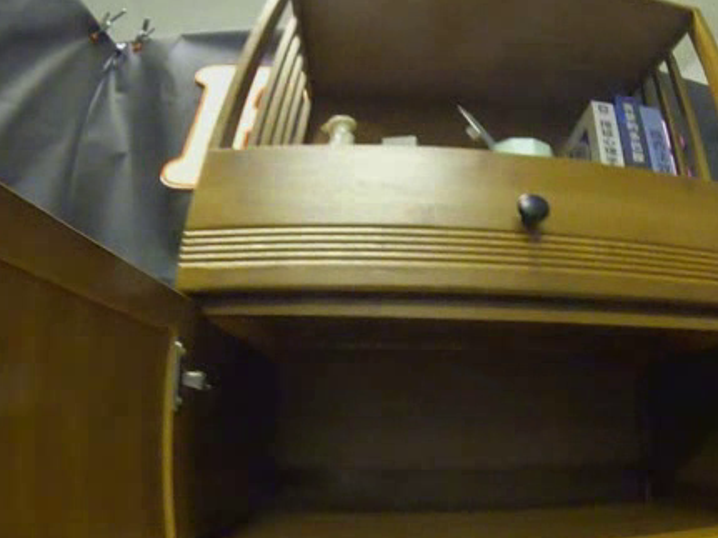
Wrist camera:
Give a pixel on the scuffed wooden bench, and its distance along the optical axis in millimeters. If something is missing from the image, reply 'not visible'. not visible
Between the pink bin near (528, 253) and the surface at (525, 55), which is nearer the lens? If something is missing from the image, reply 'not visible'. not visible
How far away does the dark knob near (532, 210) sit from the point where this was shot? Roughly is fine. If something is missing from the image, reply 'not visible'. Roughly 376 mm
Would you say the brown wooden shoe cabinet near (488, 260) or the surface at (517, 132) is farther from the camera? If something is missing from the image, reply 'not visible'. The surface at (517, 132)
